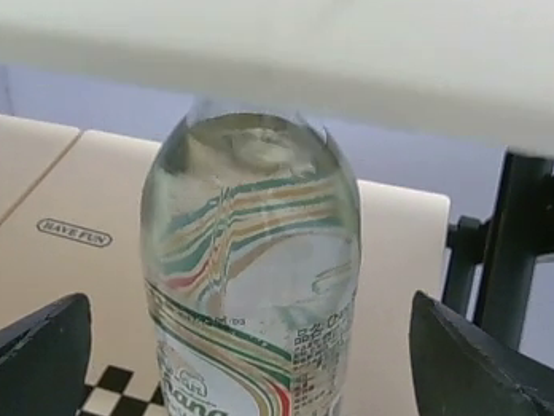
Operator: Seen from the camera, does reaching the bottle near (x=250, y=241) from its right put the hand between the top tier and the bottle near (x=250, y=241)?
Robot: yes
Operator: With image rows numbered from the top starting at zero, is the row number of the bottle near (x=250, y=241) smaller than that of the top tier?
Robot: no
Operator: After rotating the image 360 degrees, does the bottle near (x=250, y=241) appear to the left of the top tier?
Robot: yes
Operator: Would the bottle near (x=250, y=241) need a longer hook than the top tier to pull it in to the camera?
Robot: yes
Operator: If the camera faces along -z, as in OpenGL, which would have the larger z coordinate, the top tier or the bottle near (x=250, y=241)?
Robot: the top tier
